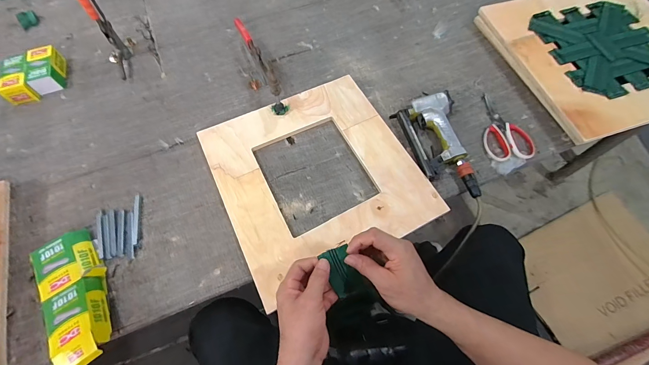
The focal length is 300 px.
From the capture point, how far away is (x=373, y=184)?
64.7cm

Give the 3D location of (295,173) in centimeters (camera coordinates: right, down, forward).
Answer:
(-6.6, -1.9, 67.3)

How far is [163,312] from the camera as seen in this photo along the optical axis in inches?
21.82

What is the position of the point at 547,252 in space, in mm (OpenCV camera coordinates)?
(782, 245, 1075)

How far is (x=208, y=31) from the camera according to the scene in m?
0.88

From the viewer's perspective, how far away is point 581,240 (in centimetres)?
108.1

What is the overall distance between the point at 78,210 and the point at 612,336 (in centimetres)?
151.3

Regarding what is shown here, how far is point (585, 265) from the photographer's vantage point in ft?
3.43

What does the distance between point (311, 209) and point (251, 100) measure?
1.105 feet

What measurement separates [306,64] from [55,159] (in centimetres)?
64.7

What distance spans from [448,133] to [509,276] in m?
0.31

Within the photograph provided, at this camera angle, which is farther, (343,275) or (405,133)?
(405,133)

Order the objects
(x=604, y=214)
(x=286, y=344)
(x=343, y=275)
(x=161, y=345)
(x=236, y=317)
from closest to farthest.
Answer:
(x=286, y=344)
(x=343, y=275)
(x=236, y=317)
(x=161, y=345)
(x=604, y=214)

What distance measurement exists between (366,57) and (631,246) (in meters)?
1.11

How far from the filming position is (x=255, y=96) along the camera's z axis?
2.531 ft

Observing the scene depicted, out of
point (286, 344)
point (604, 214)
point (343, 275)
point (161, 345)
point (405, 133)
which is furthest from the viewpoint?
point (604, 214)

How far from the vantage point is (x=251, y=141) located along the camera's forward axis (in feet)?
2.27

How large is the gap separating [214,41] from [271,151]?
1.348ft

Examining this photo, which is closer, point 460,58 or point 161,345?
point 460,58

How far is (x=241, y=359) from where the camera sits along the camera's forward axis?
1.715ft

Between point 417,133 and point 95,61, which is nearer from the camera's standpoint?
point 417,133

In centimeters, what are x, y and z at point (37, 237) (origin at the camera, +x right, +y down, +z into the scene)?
(-59.7, 11.5, 61.4)

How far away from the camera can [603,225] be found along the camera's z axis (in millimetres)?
1098
